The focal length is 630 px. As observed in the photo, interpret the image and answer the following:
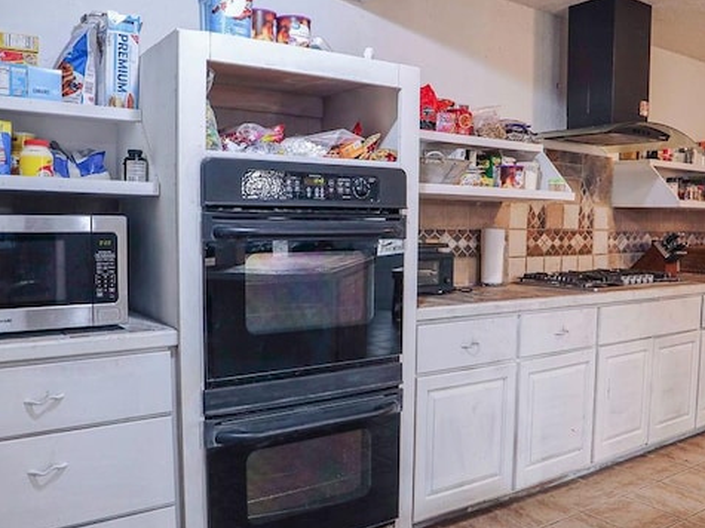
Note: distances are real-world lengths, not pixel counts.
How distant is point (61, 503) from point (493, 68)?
262 cm

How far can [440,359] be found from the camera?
223 cm

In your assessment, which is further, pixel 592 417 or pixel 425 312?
pixel 592 417

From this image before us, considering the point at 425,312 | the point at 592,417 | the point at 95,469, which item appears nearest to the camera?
the point at 95,469

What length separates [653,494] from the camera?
262cm

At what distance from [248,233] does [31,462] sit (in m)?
0.79

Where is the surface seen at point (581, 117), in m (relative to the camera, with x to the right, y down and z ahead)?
(1.14, -0.73, 3.17)

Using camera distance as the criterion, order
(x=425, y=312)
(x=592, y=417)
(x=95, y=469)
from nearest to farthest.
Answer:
(x=95, y=469) → (x=425, y=312) → (x=592, y=417)

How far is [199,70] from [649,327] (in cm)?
230

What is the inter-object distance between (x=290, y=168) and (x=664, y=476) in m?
2.22

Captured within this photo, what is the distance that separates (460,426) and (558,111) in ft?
6.40

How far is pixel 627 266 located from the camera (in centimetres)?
383

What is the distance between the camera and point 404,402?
2137 mm

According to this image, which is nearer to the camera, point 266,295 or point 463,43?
point 266,295

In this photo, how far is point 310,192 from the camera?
1.87m

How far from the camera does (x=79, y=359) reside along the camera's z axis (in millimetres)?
1624

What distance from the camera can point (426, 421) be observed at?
2.21 m

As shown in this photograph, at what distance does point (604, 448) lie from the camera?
2.78 metres

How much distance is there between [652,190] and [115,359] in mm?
3039

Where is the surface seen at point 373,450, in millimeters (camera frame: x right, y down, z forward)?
(68, 613, 2069)

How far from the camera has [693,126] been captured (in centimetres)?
422

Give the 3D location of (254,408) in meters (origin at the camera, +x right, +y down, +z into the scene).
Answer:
(-0.28, 0.42, 1.83)
